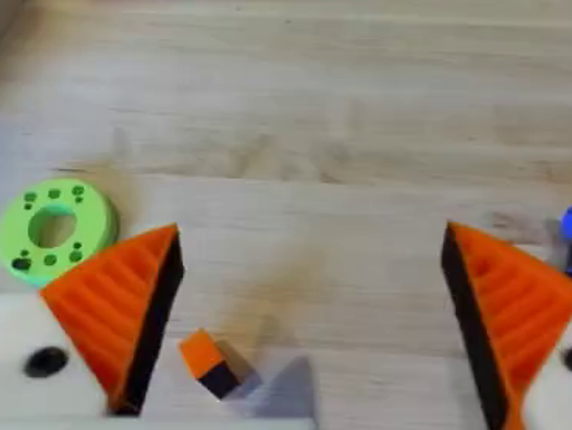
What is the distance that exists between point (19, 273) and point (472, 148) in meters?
0.376

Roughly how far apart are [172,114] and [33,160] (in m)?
0.126

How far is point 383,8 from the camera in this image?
55.6 centimetres

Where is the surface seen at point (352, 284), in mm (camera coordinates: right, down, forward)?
(51, 53, 434)

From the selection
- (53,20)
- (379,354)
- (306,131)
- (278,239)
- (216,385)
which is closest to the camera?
(216,385)

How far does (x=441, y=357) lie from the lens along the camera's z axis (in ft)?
1.334

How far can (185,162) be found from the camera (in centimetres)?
49.1

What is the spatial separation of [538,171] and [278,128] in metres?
0.224

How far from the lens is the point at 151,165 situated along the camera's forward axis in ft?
1.610

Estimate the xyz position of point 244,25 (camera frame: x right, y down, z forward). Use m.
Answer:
(-0.041, -0.186, 0.556)

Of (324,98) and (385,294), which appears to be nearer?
(385,294)

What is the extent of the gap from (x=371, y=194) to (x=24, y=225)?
277 mm

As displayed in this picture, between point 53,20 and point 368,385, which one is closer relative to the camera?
point 368,385

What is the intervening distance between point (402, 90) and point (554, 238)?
182 mm

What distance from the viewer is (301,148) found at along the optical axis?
49.0 cm

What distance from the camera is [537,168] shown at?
469mm

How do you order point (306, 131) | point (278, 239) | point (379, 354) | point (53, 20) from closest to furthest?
point (379, 354) < point (278, 239) < point (306, 131) < point (53, 20)

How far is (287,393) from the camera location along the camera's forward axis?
40.2 centimetres

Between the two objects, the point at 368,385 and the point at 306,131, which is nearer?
the point at 368,385

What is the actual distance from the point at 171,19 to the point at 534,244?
1.303 feet

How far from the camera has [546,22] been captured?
536 mm

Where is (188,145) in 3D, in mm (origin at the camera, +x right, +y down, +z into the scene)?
(-85, -61, 498)

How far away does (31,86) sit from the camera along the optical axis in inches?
21.13
